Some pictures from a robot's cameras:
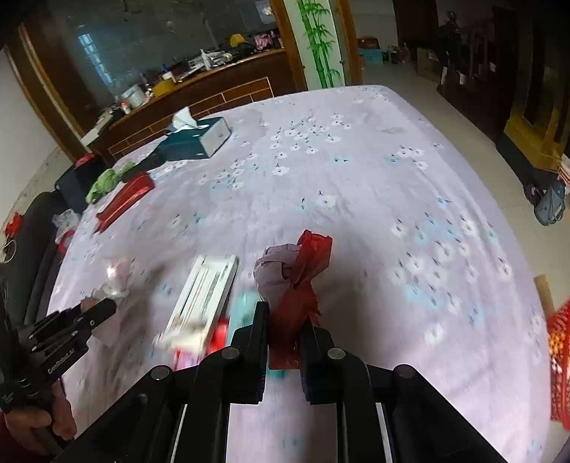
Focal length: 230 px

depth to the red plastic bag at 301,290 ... 11.1 cm
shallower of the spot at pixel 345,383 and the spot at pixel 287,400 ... the spot at pixel 345,383
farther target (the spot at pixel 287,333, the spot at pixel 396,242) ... the spot at pixel 396,242
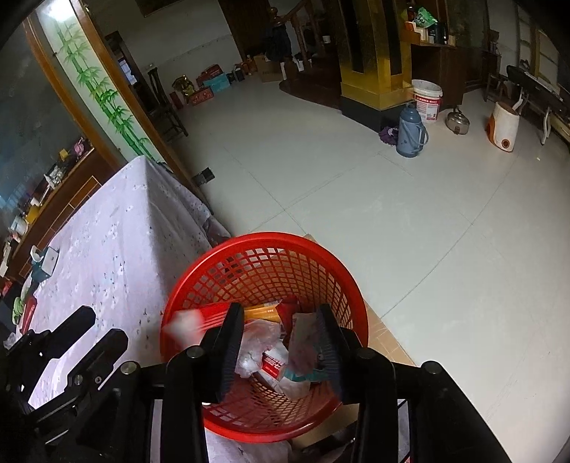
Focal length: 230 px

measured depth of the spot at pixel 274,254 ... 25.1 cm
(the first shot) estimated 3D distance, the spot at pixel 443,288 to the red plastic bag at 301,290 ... 16.1 cm
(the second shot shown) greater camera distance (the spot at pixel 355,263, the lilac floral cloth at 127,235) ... the spot at pixel 355,263
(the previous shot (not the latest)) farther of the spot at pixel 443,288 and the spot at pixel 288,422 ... the spot at pixel 443,288
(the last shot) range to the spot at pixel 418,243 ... 101.8 cm
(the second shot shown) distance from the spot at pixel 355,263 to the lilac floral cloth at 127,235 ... 94.8 cm
